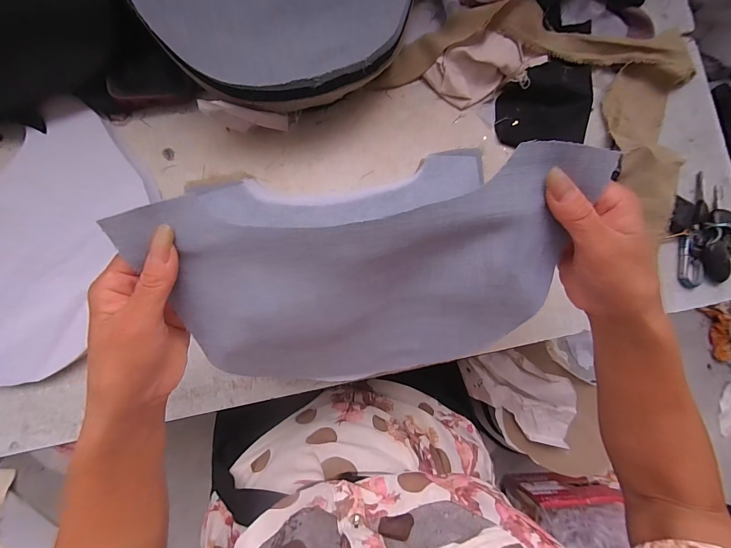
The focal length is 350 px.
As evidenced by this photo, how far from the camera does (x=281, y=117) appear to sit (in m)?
0.366

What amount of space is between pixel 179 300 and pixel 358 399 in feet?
0.979

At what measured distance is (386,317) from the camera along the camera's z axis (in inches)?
11.06

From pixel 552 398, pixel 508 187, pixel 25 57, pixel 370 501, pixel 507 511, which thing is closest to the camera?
pixel 508 187

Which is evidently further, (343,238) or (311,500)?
(311,500)

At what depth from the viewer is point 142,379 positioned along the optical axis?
0.210 metres

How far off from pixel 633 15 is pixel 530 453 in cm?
68.4

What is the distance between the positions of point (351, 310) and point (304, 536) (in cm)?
15.3

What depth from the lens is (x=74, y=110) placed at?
351 millimetres

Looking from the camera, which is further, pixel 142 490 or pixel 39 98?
pixel 39 98

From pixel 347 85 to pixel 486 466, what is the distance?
0.457 meters

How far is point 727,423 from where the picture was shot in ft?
2.756

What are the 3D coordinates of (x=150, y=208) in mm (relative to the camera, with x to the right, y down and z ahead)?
(-128, -39, 206)

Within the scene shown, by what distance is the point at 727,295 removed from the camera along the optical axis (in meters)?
0.409

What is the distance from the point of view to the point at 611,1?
42.0 cm

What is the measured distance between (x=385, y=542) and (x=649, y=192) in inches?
17.51

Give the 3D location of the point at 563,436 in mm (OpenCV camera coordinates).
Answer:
(370, 303, 647)

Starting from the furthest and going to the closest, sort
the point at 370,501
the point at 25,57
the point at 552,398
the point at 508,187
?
the point at 552,398 > the point at 25,57 > the point at 370,501 > the point at 508,187

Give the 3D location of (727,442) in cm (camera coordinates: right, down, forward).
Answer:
(87.8, 40.8, 83.8)

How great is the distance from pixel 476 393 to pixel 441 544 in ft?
1.395

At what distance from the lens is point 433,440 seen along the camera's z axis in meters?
0.405

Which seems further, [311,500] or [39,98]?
[39,98]

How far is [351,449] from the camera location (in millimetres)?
365
